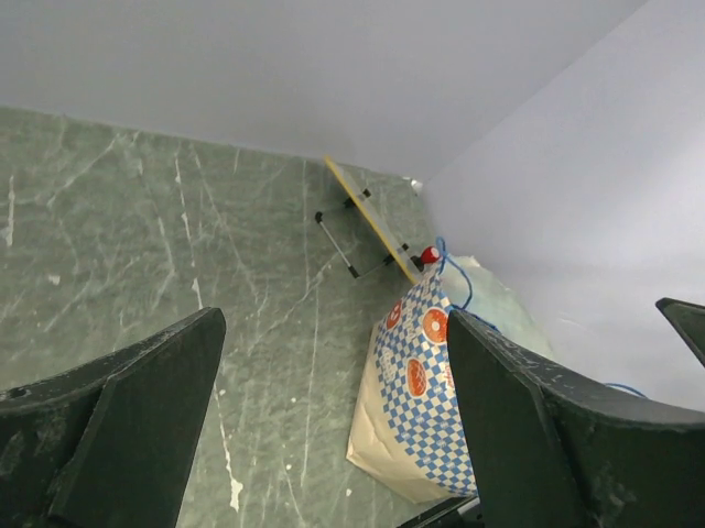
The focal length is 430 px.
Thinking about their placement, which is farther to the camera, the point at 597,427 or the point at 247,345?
the point at 247,345

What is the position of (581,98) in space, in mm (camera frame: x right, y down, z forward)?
(452, -332, 840)

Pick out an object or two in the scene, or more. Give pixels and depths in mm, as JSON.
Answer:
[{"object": "bag", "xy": [424, 380], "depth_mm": 582}]

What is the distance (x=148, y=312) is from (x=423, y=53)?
608 millimetres

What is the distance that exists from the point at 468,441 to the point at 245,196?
71.6 cm

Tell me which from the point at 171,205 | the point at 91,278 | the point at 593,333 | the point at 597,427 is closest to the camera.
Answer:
the point at 597,427

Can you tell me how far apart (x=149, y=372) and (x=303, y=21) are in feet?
2.112

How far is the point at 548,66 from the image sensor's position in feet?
2.799

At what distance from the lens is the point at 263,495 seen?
1.874ft

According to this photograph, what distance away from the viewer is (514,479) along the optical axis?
8.6 centimetres

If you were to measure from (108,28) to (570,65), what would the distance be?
820 mm

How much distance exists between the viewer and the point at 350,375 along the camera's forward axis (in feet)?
2.423

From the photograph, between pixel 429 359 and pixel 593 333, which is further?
pixel 593 333

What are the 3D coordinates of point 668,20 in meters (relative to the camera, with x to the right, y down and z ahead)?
(0.541, -0.421, 0.730)

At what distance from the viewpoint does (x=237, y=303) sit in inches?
26.56

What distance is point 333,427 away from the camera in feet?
2.214

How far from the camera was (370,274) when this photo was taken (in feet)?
2.888

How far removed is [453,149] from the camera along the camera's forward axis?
1.046 metres
